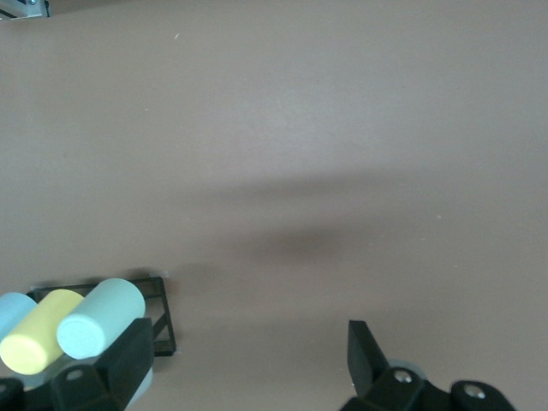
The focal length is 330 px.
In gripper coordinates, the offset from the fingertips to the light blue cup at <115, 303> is 18 centimeters left, 9 centimeters down and 23 centimeters forward.
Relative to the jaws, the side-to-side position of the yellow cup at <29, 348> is 27 centimeters left.
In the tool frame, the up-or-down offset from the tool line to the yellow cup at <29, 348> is 13 centimeters down.
